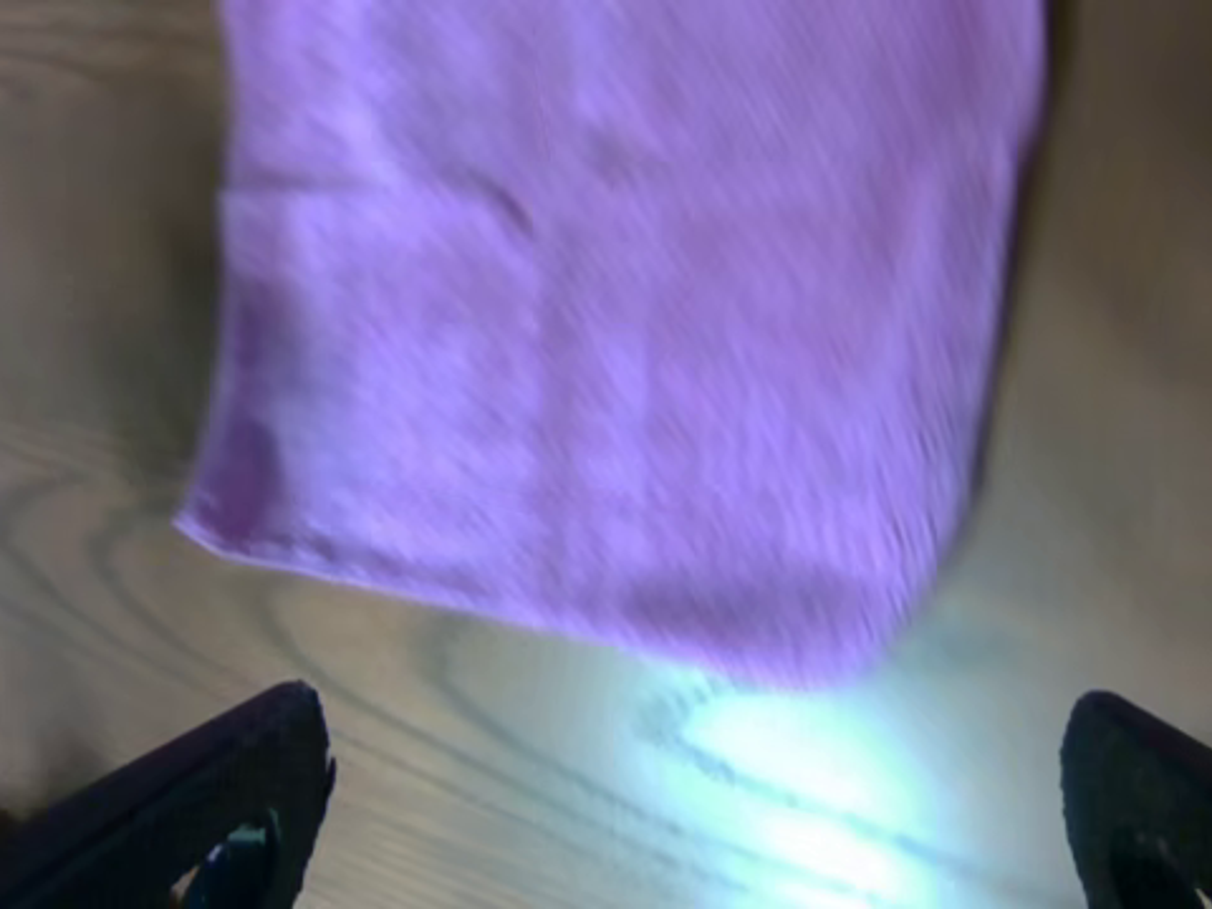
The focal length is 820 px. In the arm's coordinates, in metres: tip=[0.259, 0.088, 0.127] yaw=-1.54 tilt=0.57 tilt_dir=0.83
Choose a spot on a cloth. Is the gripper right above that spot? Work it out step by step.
Cloth: pixel (619, 218)
Spot straight below the gripper: (905, 563)
Gap right in the picture ≈ -0.087 m
Gap up in the picture ≈ 0.100 m
Picture right, in the arm's axes = (cos(yaw), sin(yaw)) = (cos(-1.54), sin(-1.54)) = (0.031, -1.000)
Picture up, in the arm's axes = (-sin(yaw), cos(yaw)) = (1.000, 0.031)
Move = gap right · picture right + gap up · picture up = -0.087 · (0.031, -1.000) + 0.100 · (1.000, 0.031) = (0.097, 0.090) m
Target = tip + move = (0.259, 0.088) + (0.097, 0.090) = (0.356, 0.178) m
Length of the move = √(0.097² + 0.090²) = 0.132 m
Lined up (within 0.02 m)? 0.132 ≥ 0.02, so no
